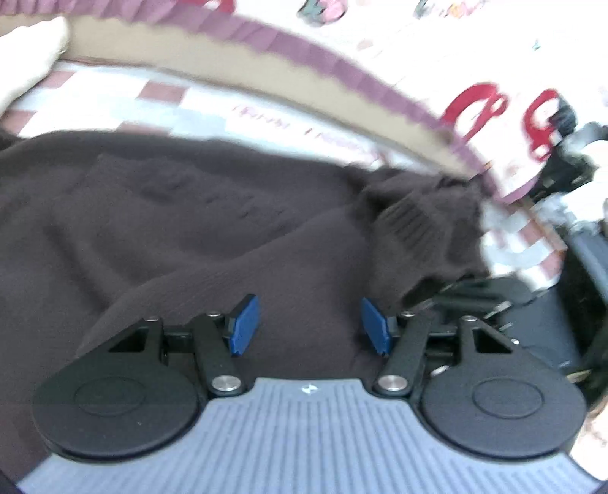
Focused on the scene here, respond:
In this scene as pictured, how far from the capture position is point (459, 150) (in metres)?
0.658

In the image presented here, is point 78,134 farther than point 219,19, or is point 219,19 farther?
point 219,19

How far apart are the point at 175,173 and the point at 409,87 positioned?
49.3 centimetres

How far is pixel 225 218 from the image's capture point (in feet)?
0.786

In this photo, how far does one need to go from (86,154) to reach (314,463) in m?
0.289

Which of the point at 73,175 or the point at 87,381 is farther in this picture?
the point at 73,175

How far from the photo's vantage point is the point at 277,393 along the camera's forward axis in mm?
58

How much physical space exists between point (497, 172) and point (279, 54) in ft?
2.238

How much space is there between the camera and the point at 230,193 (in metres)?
0.259

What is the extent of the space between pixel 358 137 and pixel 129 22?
49.7 cm

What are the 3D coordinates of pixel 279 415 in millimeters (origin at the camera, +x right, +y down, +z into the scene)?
(-6, 39, 51)

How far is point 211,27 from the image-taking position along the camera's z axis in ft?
1.147

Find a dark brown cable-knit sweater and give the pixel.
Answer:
(182, 228)

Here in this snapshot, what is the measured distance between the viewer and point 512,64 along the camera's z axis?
1.464 ft

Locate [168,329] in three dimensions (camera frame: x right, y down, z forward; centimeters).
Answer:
(-4.9, 3.4, 8.8)

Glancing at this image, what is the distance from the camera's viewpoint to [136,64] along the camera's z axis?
35.8 centimetres

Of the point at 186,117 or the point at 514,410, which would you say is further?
the point at 186,117

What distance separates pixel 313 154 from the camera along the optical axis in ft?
1.398

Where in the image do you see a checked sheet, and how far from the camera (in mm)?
(160, 95), 341 mm
